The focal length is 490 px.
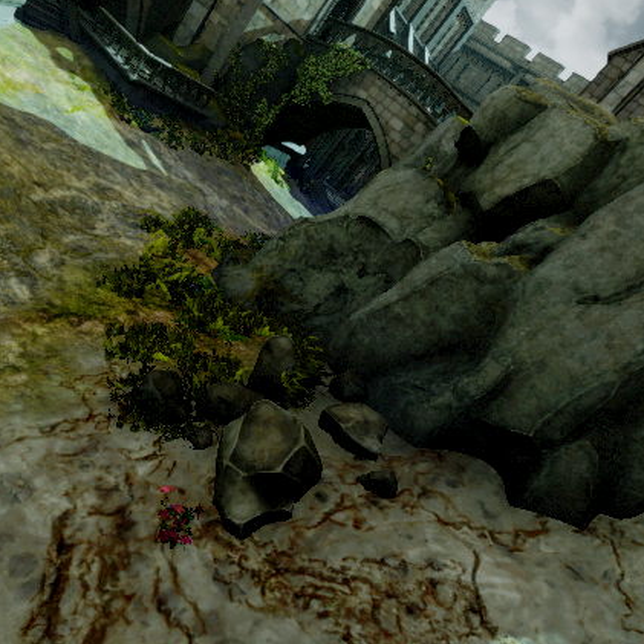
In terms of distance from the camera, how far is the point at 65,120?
1245cm

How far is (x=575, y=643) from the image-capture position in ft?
14.7

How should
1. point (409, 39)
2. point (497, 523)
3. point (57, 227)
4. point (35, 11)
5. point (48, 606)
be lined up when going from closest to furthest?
point (48, 606)
point (497, 523)
point (57, 227)
point (35, 11)
point (409, 39)

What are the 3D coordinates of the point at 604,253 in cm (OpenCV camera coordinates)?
(306, -78, 574)

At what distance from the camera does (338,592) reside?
14.4 ft

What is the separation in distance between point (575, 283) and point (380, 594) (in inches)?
152

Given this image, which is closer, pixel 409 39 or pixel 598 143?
pixel 598 143

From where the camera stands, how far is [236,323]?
808cm

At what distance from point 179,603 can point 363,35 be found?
22.5 meters

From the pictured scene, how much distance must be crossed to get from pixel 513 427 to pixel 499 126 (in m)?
5.51

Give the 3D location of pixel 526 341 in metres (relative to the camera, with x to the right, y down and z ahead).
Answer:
(2.25, 0.20, 5.82)

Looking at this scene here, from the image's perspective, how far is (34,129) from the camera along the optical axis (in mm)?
10924

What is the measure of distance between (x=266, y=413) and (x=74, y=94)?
13951 mm

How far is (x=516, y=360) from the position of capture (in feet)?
19.0

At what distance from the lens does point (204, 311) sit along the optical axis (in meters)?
8.10

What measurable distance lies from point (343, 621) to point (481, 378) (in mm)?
3023

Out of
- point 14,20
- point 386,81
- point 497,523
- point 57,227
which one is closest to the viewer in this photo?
point 497,523

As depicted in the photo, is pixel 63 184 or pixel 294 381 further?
pixel 63 184

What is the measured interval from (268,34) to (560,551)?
21621mm

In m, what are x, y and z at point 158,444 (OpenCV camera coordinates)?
(-1.84, 1.35, 5.36)

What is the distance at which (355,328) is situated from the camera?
7104 millimetres

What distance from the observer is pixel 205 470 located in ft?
17.1
